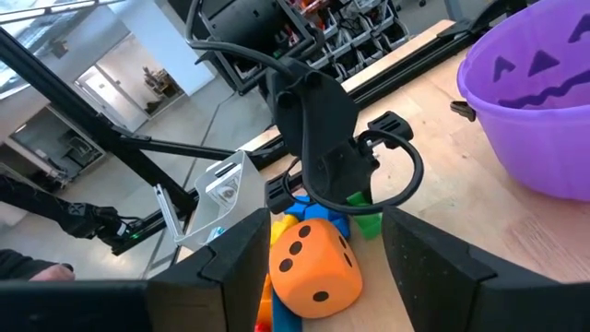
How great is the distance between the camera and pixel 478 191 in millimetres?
338

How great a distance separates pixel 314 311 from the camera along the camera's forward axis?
31.9cm

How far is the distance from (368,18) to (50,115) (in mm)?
5291

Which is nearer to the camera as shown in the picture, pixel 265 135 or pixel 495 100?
pixel 495 100

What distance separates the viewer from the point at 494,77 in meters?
0.319

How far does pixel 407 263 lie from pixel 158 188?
69.3 cm

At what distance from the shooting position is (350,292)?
1.031 ft

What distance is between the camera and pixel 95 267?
3.018m

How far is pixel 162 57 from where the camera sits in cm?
497.2

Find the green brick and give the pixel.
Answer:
(366, 221)

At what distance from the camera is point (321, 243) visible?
1.026 feet

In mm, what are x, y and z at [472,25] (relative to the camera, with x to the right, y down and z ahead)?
(327, -265, 546)

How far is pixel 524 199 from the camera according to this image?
302 mm

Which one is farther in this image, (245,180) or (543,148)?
(245,180)

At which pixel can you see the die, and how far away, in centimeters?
[313, 263], 29.8 centimeters

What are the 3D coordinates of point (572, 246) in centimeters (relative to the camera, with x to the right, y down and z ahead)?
(23.5, 6.7, 25.1)

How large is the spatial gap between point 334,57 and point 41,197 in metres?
1.852

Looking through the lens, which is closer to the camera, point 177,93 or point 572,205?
point 572,205

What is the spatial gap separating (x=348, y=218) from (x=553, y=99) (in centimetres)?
27.8
